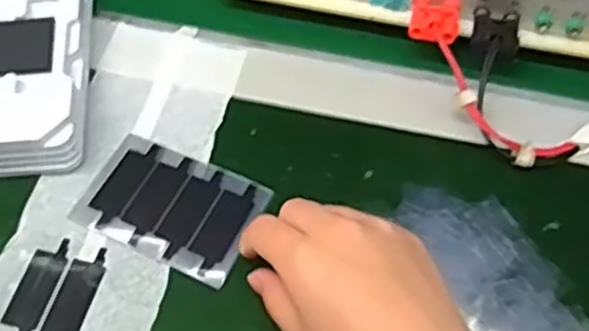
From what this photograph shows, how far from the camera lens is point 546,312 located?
0.381 m

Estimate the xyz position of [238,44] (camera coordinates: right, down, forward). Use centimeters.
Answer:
(-3.6, -7.9, 47.7)

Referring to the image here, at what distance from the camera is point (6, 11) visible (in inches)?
17.81

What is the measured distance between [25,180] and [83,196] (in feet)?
0.117

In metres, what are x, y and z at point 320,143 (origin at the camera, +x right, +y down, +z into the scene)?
(0.015, -0.013, 0.438)

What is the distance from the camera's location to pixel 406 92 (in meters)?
0.462

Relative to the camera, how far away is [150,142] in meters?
0.431

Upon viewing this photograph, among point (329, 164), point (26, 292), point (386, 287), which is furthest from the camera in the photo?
point (329, 164)

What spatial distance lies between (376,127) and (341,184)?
5.0 cm

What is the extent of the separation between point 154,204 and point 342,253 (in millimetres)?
134

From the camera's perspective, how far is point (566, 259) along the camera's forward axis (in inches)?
15.79

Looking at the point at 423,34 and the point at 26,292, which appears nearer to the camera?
the point at 26,292

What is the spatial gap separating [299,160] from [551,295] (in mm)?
157

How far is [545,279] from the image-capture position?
1.282 feet

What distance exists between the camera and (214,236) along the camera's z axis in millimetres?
395

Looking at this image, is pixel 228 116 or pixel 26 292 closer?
pixel 26 292

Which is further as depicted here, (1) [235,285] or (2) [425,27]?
(2) [425,27]

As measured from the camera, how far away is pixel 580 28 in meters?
0.452

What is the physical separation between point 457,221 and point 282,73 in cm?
14.5

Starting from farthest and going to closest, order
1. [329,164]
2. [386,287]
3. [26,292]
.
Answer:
[329,164] → [26,292] → [386,287]

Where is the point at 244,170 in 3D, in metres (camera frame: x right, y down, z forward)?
(-0.029, 0.003, 0.423)

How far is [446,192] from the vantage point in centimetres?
41.9

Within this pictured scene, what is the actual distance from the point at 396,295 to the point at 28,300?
0.192 meters
